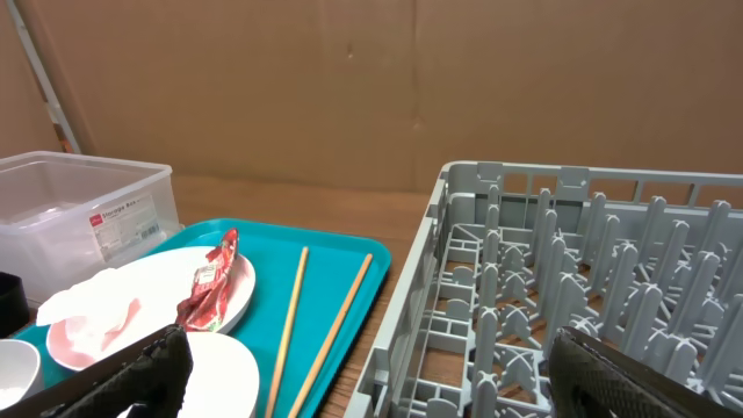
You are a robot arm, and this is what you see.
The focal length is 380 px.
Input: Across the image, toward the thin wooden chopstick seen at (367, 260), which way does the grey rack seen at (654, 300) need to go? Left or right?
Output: left
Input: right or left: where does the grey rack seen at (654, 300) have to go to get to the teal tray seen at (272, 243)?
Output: left
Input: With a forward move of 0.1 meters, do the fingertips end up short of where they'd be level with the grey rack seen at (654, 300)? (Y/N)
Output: Y
